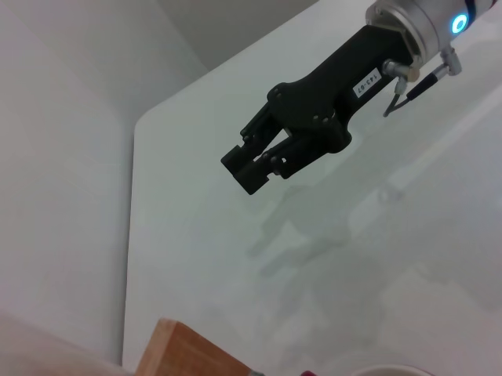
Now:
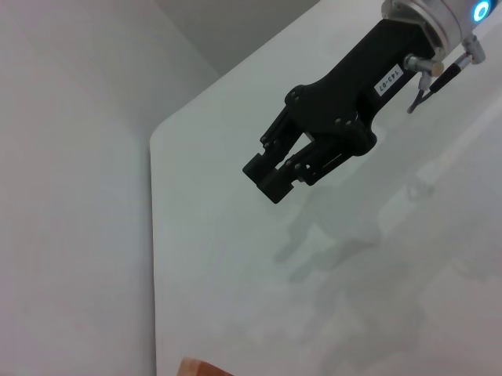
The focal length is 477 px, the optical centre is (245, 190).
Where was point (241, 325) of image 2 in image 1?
[209, 316]
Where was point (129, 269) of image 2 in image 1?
[102, 255]
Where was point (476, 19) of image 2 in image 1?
[454, 31]
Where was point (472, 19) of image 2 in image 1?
[450, 31]
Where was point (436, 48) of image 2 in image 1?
[414, 56]
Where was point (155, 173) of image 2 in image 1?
[135, 163]
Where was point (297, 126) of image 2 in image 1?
[277, 121]
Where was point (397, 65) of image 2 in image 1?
[376, 69]
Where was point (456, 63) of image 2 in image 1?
[434, 73]
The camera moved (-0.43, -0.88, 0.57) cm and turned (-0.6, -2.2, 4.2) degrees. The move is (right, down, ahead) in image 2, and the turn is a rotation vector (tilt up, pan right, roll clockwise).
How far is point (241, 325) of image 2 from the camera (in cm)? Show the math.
In image 1: (209, 316)
Lens distortion: small
With the camera's turn undone = (209, 316) rotated by (0.6, 2.2, -4.2) degrees = (237, 312)
Parallax in y = 312 - 325 = -13 px
Pixels from centre = 312 - 190 = 122 px
Depth = (focal length × move down - pixels from centre × move ahead) / parallax = (477 × (-0.88) - 122 × 0.57) / (-13) = (-419.76 - 69.54) / (-13) = -489.3 / (-13) = 37.6 cm
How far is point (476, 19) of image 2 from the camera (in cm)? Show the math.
In image 1: (454, 31)
Lens distortion: small
With the camera's turn undone = (454, 31) rotated by (0.6, 2.2, -4.2) degrees = (464, 7)
Parallax in x = 464 - 476 = -12 px
Pixels from centre = 464 - 245 = 219 px
Depth = (focal length × move right - pixels from centre × move ahead) / parallax = (477 × (-0.43) - 219 × 0.57) / (-12) = (-205.11 - 124.83) / (-12) = -329.94 / (-12) = 27.5 cm
